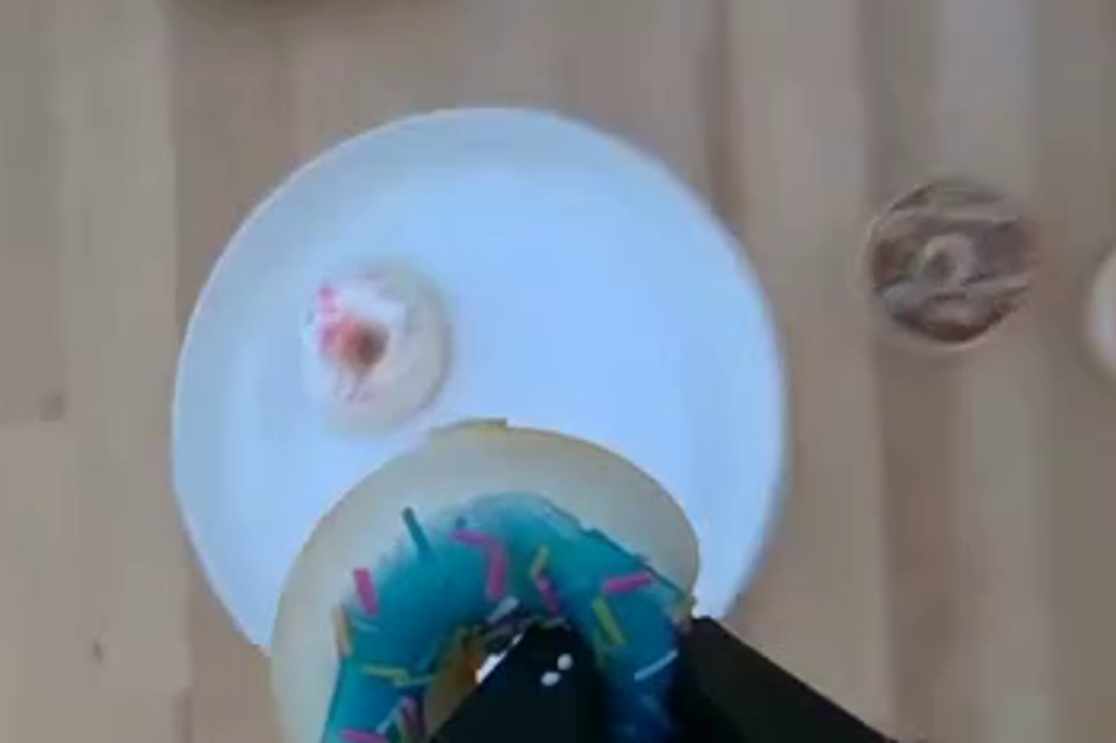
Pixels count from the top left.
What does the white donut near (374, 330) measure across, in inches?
About 1.9 in.

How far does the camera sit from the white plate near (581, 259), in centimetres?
About 32.9 cm.

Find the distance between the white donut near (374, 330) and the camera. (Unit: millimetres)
About 333 mm.

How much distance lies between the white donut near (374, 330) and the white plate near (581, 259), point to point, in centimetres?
About 7.0 cm.

